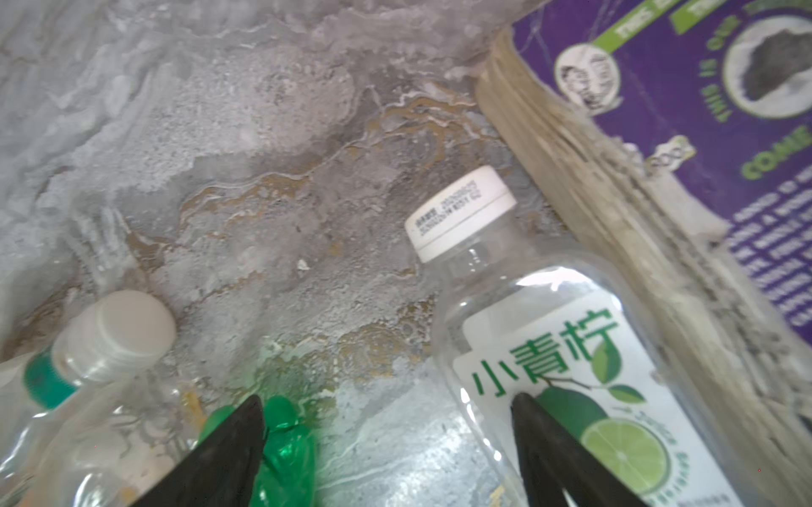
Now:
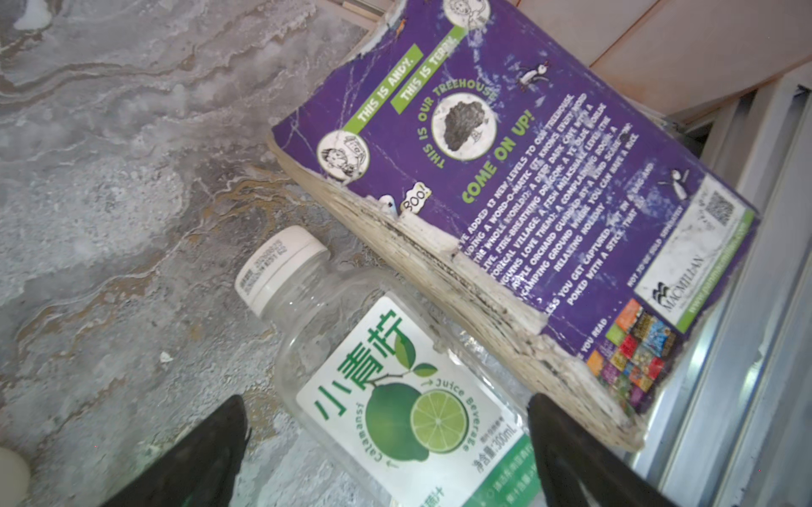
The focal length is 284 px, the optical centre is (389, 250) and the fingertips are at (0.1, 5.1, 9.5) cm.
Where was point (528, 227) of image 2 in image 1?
out of view
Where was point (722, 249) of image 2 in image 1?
out of view
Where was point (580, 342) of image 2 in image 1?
out of view
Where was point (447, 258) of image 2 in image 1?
[704, 245]
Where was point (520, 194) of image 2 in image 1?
out of view
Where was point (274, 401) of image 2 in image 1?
[399, 343]
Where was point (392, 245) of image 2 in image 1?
[617, 210]
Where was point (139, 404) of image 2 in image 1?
[271, 301]
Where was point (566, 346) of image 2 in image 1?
out of view
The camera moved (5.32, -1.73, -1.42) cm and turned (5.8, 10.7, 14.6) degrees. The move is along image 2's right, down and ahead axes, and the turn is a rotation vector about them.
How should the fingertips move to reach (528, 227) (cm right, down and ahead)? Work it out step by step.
Match in image 1: out of view, so can't triangulate
Estimated depth ≈ 12.6 cm
Right of the camera = (x - centre x) * depth / focal length = (528 - 389) * 12.6 / 284 = 6.2 cm
Down from the camera = (y - centre y) * depth / focal length = (227 - 250) * 12.6 / 284 = -1.0 cm
From the fingertips = (right, down, depth) - fingertips = (6.2, -1.0, 12.6) - (0.1, 5.1, 9.5) = (6.1, -6.1, 3.1) cm
Would closing now pinch that exact spot? no
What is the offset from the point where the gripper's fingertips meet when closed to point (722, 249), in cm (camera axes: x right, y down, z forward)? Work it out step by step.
Match in image 1: out of view, so can't triangulate
Estimated depth ≈ 13.1 cm
Right of the camera = (x - centre x) * depth / focal length = (722 - 389) * 13.1 / 284 = 15.4 cm
Down from the camera = (y - centre y) * depth / focal length = (249 - 250) * 13.1 / 284 = 0.0 cm
From the fingertips = (right, down, depth) - fingertips = (15.4, 0.0, 13.1) - (0.1, 5.1, 9.5) = (15.3, -5.1, 3.6) cm
Would closing now pinch that exact spot? no
